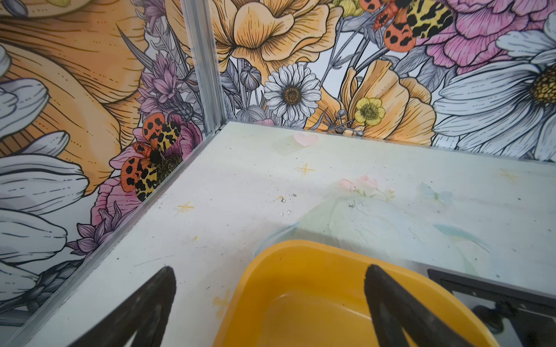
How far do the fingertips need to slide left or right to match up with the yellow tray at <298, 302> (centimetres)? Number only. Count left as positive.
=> -3
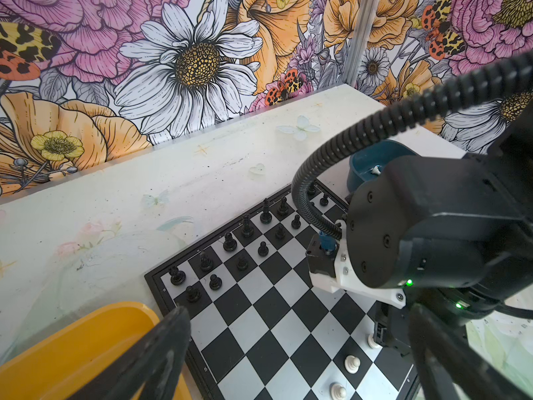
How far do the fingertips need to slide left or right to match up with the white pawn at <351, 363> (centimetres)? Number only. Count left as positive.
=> -6
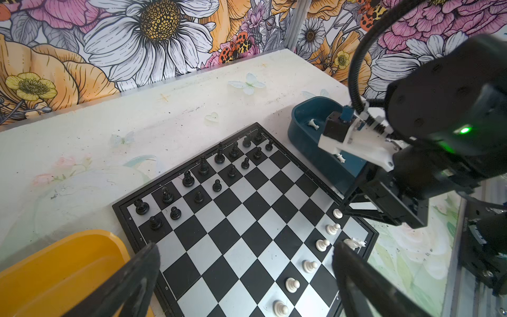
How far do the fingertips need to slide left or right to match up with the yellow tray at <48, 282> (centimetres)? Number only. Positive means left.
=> 23
